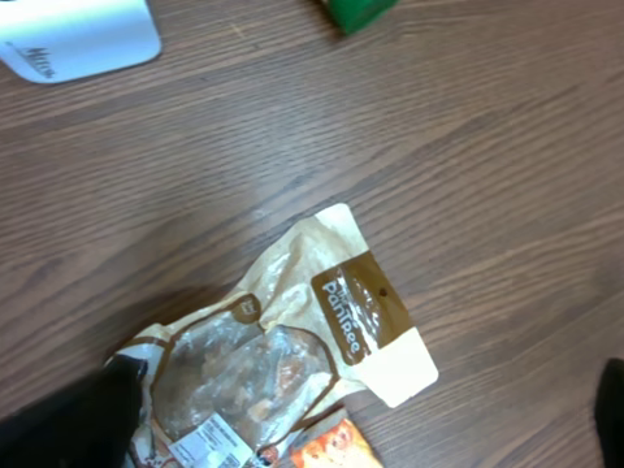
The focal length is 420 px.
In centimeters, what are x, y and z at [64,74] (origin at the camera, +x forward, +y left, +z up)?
(29.4, 16.4, 10.6)

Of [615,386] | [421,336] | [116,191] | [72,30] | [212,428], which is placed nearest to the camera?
[615,386]

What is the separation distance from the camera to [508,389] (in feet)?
1.184

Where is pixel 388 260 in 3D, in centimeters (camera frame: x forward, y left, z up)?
(34.2, -6.3, -2.2)

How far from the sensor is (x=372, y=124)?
1.109 ft

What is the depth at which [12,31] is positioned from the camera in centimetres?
24.8

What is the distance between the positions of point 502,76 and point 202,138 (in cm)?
25.8

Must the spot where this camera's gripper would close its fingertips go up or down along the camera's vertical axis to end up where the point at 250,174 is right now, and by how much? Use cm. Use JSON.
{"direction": "up", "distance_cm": 7.9}

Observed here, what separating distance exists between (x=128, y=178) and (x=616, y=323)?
1.460ft

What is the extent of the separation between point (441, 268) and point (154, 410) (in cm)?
23.8

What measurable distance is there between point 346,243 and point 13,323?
237mm

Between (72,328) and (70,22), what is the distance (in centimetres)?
19.7

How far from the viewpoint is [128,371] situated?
0.094 metres

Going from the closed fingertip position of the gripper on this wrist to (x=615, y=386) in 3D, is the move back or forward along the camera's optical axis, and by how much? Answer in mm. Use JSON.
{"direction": "back", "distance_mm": 21}

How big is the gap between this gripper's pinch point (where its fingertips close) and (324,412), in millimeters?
257

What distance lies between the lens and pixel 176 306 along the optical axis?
31.8 cm

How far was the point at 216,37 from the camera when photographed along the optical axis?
0.319 metres

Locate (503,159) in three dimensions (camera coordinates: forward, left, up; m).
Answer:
(0.356, -0.168, 0.066)

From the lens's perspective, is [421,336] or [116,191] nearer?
[116,191]

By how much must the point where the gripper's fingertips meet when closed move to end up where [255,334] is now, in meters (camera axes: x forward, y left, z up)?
(0.209, 0.047, -0.037)

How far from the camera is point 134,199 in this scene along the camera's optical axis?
0.313m

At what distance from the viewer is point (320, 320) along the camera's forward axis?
0.970 ft

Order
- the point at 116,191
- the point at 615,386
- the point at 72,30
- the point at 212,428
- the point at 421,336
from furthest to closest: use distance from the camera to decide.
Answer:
the point at 421,336 → the point at 116,191 → the point at 212,428 → the point at 72,30 → the point at 615,386

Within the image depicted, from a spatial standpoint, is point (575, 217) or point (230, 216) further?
point (575, 217)

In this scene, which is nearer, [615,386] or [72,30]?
[615,386]

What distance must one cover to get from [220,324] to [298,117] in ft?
0.540

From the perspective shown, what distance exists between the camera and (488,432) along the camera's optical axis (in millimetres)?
358
